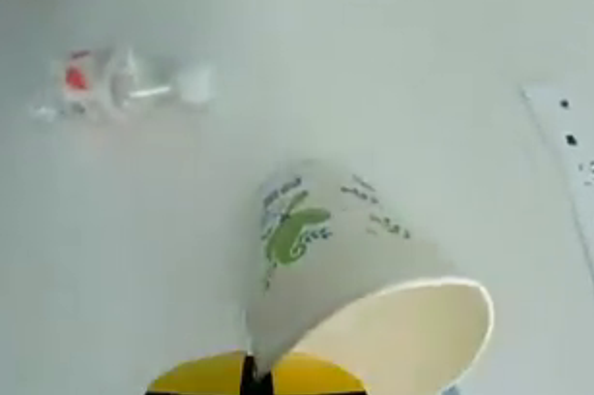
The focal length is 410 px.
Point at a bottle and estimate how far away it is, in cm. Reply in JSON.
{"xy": [97, 82], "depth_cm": 28.6}
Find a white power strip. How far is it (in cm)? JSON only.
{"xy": [569, 119], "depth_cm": 25.8}
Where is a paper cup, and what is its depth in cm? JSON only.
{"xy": [355, 293], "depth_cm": 8.8}
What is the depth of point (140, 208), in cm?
30.4
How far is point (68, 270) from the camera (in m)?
0.298
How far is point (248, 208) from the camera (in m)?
0.287
